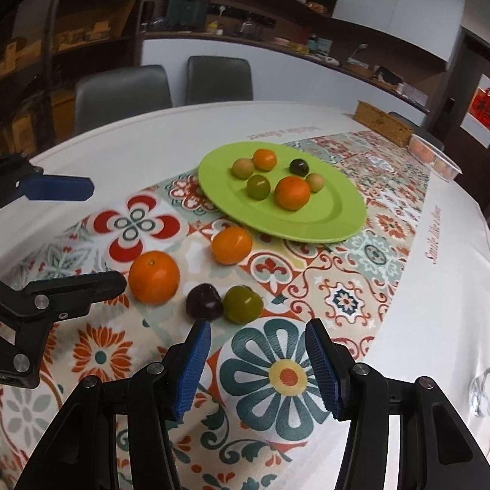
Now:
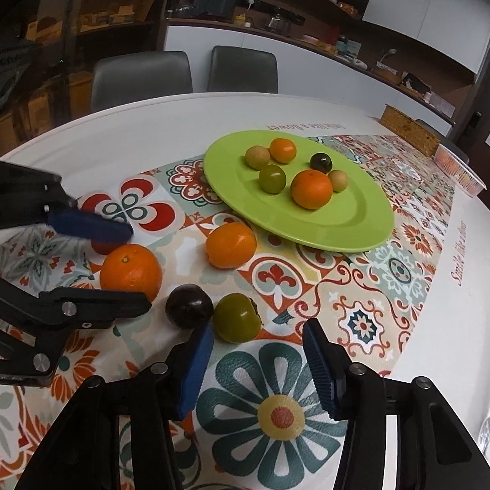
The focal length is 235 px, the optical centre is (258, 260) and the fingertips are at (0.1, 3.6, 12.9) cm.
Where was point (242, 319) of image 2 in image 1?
[246, 305]
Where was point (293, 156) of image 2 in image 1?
[274, 164]
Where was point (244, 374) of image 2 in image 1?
[254, 345]
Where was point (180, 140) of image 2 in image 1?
[171, 156]
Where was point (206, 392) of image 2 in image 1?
[226, 362]
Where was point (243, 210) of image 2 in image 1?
[236, 215]
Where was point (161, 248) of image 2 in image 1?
[174, 252]
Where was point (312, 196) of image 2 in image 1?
[293, 199]
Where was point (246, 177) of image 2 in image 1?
[236, 187]
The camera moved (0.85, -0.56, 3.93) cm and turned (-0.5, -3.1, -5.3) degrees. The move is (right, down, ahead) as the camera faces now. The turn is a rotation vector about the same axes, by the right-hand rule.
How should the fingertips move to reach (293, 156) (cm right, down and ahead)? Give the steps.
Same point in image 1: (274, 164)
Lens distortion: small
With the camera's turn undone = (274, 164) rotated by (0.5, 3.1, 5.3) degrees = (296, 163)
Parallax in y = 163 - 156 = 7 px, too small to triangulate
Estimated depth ≈ 26.0 cm
Right of the camera ≈ 4.3 cm
Down from the camera ≈ -12.4 cm
From the fingertips = (right, down, depth) - fingertips = (4.3, -12.4, 26.0) - (0.1, 3.6, 12.9) = (4.2, -16.0, 13.1) cm
Between the fingers? no
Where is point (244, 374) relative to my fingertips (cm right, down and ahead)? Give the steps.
Same point in image 1: (254, 345)
Lens distortion: too large to triangulate
Estimated depth ≈ 12.5 cm
Right of the camera ≈ -0.8 cm
Down from the camera ≈ 6.7 cm
From the fingertips = (right, down, depth) - fingertips = (-0.8, 6.7, 12.5) - (0.1, 3.6, 12.9) = (-0.9, 3.1, -0.4) cm
Between the fingers? no
